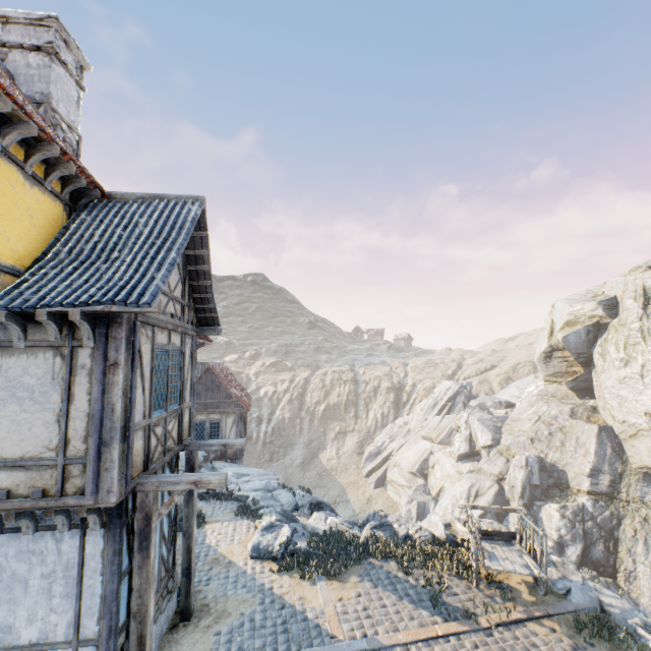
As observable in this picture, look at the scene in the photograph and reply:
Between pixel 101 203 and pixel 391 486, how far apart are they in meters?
36.8

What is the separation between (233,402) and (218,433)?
2155mm

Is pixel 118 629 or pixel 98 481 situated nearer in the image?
pixel 98 481

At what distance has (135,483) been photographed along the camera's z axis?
5.61 m

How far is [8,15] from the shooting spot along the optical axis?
7.93 meters

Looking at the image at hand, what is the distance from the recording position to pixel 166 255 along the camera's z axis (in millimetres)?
6137

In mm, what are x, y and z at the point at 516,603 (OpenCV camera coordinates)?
(4816, 7024, 8219)

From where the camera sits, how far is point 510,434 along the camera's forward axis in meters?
30.1

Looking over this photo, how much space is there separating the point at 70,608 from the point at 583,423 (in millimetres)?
32223

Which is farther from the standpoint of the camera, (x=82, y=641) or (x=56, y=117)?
(x=56, y=117)

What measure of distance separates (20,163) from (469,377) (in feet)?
196

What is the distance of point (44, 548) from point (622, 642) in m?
11.5

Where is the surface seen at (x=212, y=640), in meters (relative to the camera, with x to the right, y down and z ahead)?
(-2.52, 7.00, 7.24)

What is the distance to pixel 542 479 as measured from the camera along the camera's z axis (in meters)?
25.0

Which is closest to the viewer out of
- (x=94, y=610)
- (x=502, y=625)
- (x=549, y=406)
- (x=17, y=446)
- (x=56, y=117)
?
(x=17, y=446)

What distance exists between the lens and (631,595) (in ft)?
60.7

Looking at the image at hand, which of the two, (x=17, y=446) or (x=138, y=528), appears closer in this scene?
(x=17, y=446)

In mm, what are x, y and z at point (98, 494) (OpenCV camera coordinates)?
(-3503, 2610, 5016)

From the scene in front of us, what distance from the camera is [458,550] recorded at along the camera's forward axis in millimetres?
10328

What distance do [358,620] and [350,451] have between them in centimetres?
3707

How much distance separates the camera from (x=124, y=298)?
4.97m

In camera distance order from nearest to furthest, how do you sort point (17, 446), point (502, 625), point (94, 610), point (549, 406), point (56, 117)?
point (17, 446)
point (94, 610)
point (502, 625)
point (56, 117)
point (549, 406)

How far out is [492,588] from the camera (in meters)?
8.78
